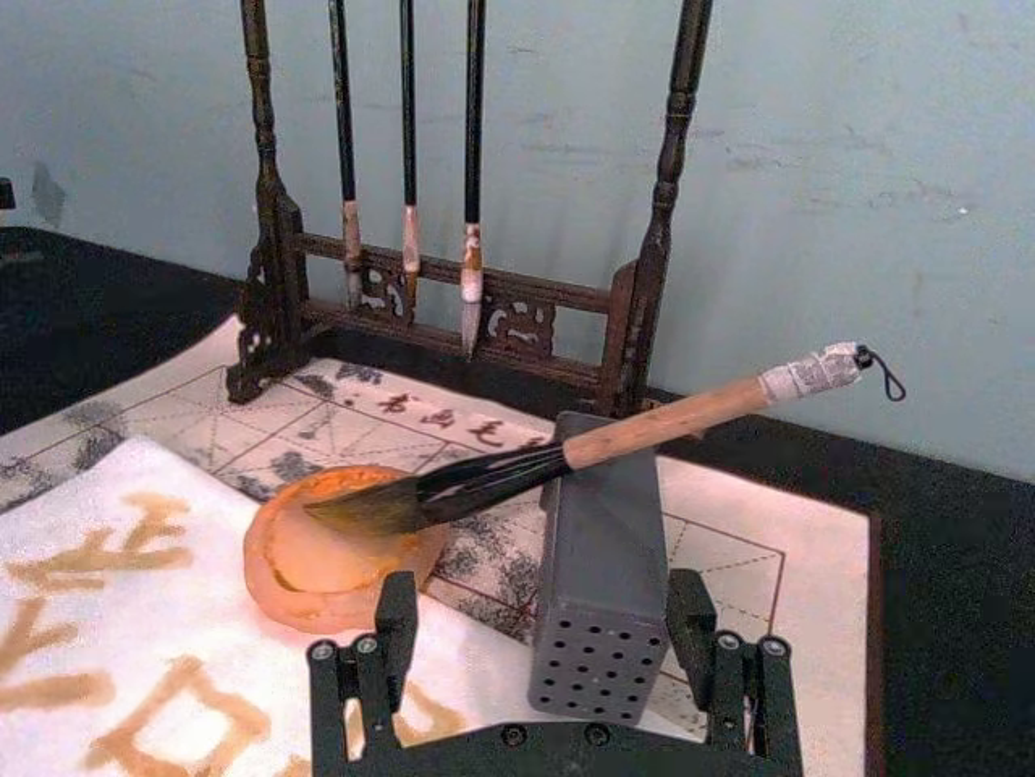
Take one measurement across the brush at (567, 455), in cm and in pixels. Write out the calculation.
True span ~ 24.1 cm
Endpoints: (332, 527), (872, 363)
Span in pixels = sqrt((872 - 332)**2 + (527 - 363)**2) = 564 px
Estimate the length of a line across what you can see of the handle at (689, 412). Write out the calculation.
True span ~ 11.1 cm
Endpoints: (565, 452), (856, 359)
Span in pixels = sqrt((856 - 565)**2 + (452 - 359)**2) = 305 px
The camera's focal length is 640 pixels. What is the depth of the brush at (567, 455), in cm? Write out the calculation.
Depth = focal length * true span / span in pixels = 640 * 24.1 / 564 = 27.3 cm
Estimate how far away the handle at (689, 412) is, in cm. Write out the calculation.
Depth = focal length * true span / span in pixels = 640 * 11.1 / 305 = 23.3 cm
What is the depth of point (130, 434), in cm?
39.5
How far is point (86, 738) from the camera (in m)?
0.226
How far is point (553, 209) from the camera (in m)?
0.463
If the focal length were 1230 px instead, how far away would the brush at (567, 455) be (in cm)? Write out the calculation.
Depth = focal length * true span / span in pixels = 1230 * 24.1 / 564 = 52.6 cm
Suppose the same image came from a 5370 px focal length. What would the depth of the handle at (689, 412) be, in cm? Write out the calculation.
Depth = focal length * true span / span in pixels = 5370 * 11.1 / 305 = 195.4 cm
